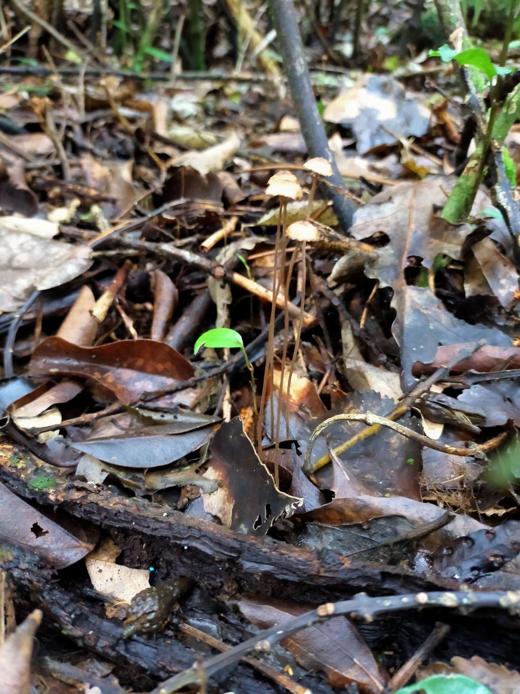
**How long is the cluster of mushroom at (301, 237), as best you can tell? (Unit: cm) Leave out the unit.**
9

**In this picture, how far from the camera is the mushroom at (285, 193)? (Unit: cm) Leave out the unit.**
17

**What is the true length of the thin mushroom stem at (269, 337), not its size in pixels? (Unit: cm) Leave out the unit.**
9

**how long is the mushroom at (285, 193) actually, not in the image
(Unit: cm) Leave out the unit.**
9

